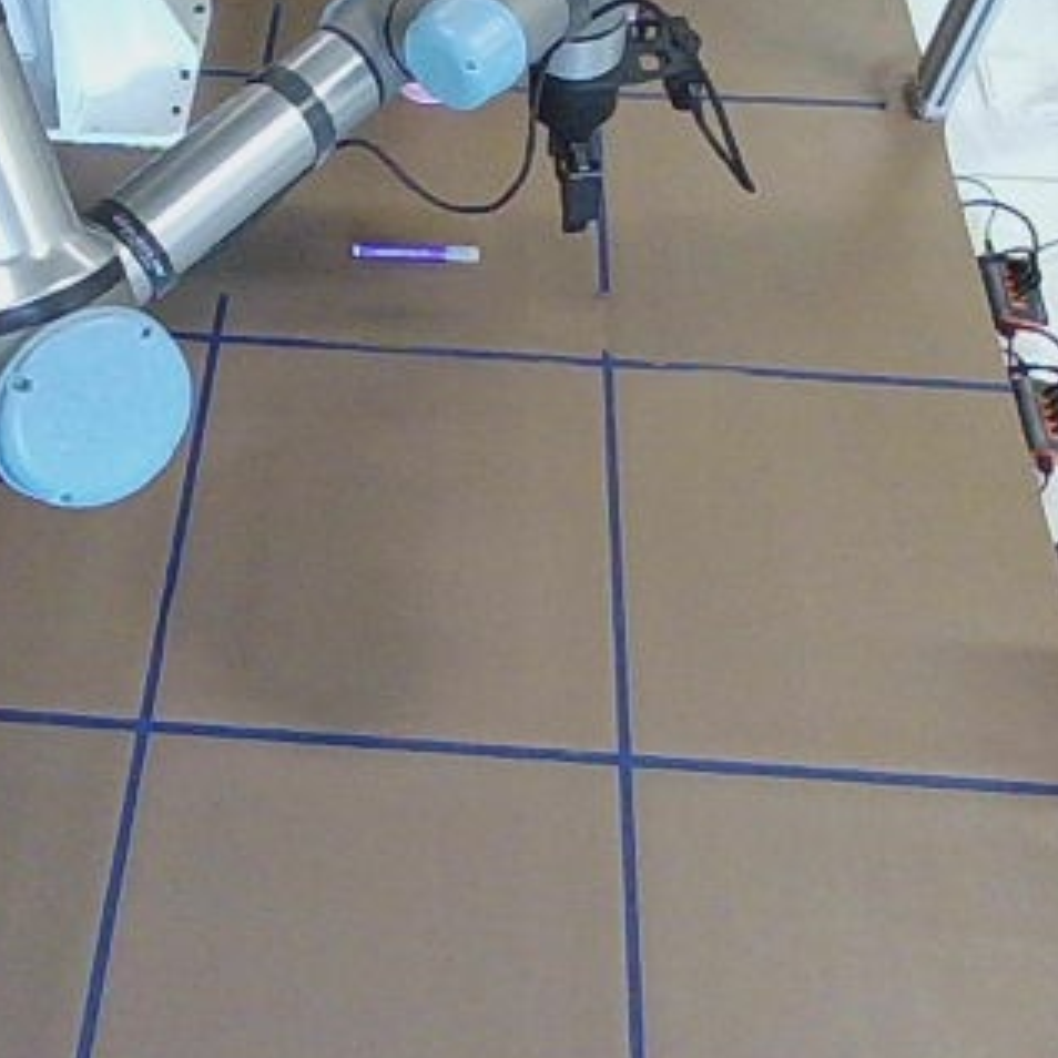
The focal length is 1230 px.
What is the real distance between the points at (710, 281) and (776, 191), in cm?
16.1
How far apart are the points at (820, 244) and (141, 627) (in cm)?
81.7
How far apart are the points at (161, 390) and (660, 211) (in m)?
0.816
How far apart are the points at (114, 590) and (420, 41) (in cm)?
55.6
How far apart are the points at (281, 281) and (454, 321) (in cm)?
18.9
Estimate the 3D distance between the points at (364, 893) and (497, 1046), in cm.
14.3
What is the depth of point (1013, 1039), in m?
0.890
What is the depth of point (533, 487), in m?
1.154
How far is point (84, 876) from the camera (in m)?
0.956
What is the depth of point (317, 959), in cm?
92.0
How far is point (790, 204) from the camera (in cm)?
136.2
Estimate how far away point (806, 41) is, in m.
1.523
